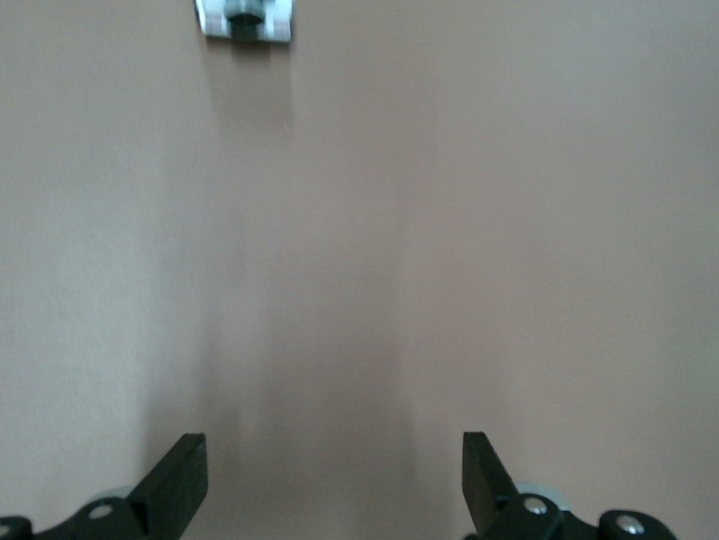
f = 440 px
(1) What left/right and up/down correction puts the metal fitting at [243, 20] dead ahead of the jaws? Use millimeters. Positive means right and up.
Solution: (-57, 197)
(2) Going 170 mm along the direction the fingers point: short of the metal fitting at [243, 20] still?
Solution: No.
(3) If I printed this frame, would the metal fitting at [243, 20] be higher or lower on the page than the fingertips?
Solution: Higher.
